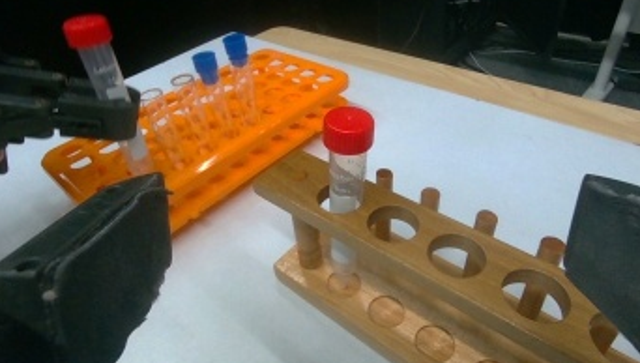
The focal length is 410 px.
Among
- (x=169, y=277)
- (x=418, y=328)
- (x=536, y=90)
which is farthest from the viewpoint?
(x=536, y=90)

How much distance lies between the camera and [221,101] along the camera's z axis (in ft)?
0.977

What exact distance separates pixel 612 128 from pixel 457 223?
314mm

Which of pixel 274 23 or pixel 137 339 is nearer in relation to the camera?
pixel 137 339

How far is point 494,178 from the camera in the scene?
0.319 metres

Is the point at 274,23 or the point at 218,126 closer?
the point at 218,126

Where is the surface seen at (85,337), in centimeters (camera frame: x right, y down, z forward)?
(-3.6, 2.4, 6.2)

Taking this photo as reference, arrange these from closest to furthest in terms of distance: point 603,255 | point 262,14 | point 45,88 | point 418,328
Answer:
point 603,255
point 418,328
point 45,88
point 262,14

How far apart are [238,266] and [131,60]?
1.063 metres

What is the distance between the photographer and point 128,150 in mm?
253

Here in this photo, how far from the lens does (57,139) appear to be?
42.6 cm

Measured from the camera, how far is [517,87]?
0.462 metres

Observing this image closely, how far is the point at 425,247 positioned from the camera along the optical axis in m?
0.167

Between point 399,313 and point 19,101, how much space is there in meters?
0.227

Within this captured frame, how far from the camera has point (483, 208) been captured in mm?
296

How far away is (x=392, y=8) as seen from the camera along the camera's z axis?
1509 mm

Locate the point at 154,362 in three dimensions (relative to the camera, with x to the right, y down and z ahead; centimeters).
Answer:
(-9.3, 10.2, 23.3)

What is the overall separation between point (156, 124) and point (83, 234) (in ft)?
0.714

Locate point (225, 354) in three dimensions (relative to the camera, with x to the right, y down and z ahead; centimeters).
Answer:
(-5.3, 9.7, 23.2)

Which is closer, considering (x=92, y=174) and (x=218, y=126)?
(x=92, y=174)

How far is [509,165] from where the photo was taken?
0.329m

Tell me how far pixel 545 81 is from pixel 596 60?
1.022 feet

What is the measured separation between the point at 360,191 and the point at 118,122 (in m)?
0.146
